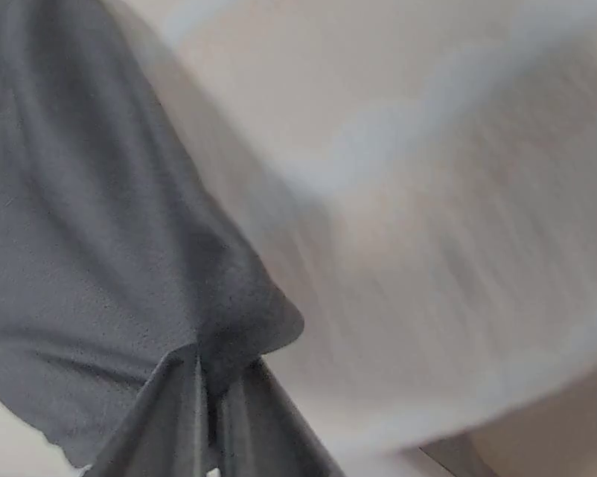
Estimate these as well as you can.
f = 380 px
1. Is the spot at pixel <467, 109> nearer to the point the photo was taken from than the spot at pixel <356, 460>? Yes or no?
yes
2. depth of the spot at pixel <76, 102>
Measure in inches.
4.2 inches
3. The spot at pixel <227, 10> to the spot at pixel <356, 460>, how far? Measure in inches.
6.0 inches
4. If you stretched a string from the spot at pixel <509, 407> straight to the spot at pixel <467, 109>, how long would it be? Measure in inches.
3.2 inches
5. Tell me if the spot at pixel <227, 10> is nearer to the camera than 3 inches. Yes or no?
no
